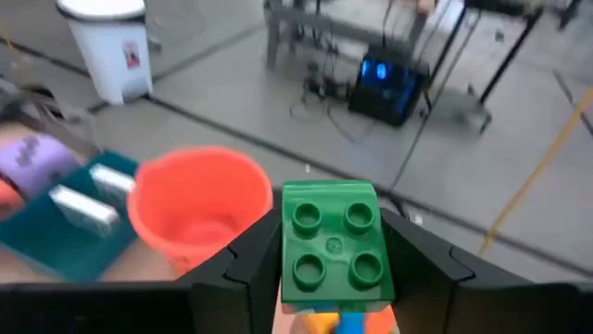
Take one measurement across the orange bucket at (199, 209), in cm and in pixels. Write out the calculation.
Physical size ≈ 16.8 cm
Opposite edges: (140, 236), (250, 159)
Apparent size = √((250 - 140)² + (236 - 159)²) = 134 px
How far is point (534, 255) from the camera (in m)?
1.658
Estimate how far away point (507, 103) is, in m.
3.049
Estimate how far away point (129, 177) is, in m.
0.456
